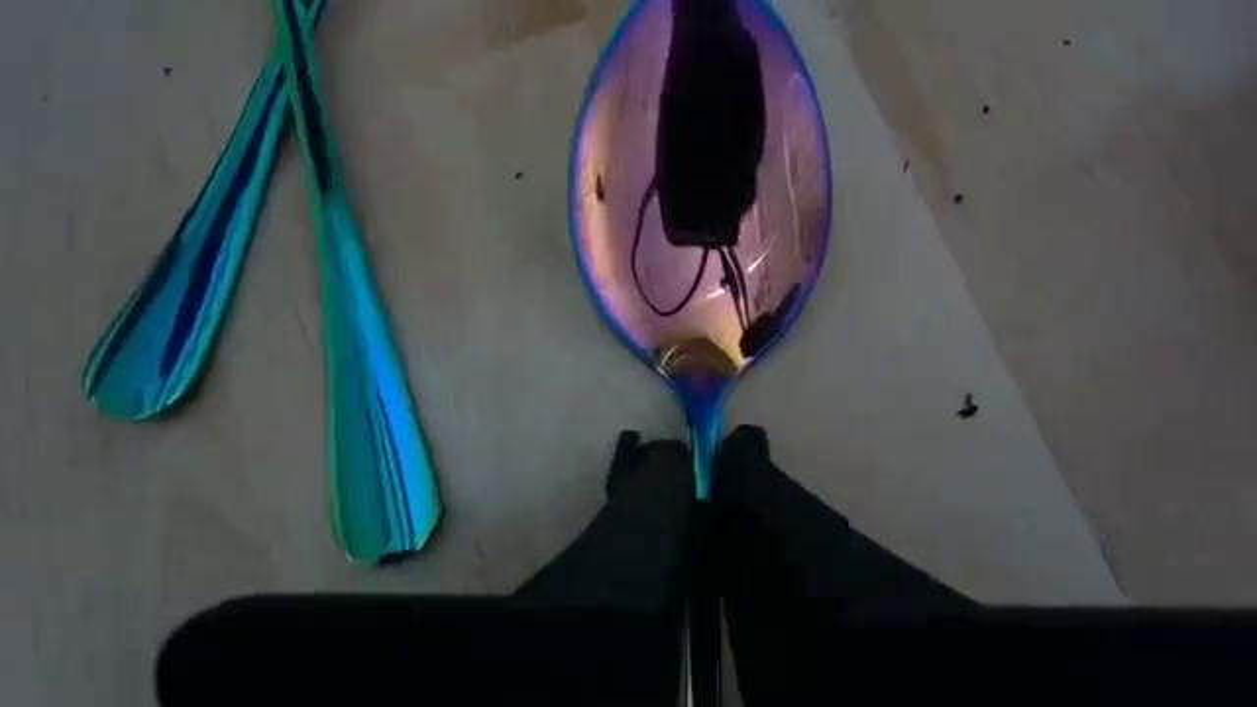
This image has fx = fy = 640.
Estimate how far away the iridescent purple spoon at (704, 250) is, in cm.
9.9
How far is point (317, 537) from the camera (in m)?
0.105
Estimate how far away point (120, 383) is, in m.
0.109
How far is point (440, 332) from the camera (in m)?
0.110
